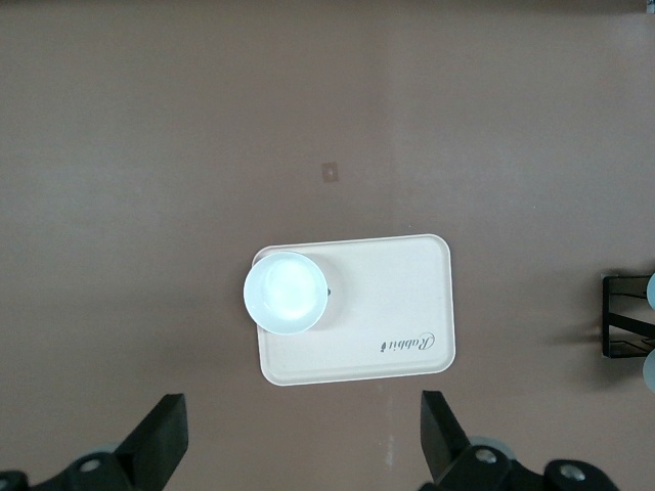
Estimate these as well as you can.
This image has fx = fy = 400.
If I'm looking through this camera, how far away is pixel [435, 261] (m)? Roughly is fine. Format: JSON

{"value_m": 0.62}

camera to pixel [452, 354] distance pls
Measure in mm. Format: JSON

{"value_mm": 628}

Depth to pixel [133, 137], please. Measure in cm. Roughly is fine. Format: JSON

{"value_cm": 60}

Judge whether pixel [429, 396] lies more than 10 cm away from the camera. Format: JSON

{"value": true}

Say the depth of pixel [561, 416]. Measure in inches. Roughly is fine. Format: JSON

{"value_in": 25}

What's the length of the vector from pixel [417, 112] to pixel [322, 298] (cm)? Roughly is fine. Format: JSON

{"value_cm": 32}

